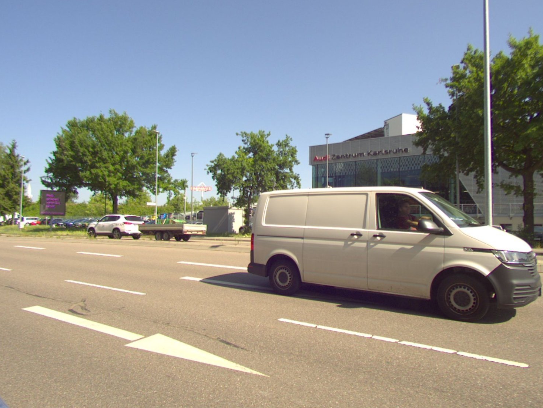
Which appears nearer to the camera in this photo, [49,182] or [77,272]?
[77,272]

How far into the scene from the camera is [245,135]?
31.3 meters

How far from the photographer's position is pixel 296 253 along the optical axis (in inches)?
256

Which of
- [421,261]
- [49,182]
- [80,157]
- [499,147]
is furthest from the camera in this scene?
[49,182]

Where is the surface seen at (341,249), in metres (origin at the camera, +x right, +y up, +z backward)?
(1.16, -0.72, -6.02)

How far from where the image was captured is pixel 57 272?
10011mm

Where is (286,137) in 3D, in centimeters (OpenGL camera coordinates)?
(139, 573, -3293)

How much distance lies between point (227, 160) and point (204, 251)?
1605cm

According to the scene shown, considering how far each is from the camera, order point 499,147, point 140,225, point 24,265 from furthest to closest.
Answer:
point 140,225 → point 499,147 → point 24,265

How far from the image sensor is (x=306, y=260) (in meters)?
6.38

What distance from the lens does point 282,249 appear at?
6.71 metres

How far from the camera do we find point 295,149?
3229 centimetres

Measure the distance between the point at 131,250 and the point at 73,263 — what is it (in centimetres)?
423

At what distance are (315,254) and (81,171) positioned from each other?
127 feet

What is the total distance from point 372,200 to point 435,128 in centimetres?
2008

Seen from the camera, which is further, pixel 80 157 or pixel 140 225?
pixel 80 157

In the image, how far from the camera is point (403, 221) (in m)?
5.68

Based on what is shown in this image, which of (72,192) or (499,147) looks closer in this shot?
(499,147)

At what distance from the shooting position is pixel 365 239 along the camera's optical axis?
5805mm

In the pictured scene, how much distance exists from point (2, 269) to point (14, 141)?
61041 mm

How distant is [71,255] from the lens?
14.6 metres

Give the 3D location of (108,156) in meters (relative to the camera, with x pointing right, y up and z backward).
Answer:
(-17.43, 4.91, -39.88)

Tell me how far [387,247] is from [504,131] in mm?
17505
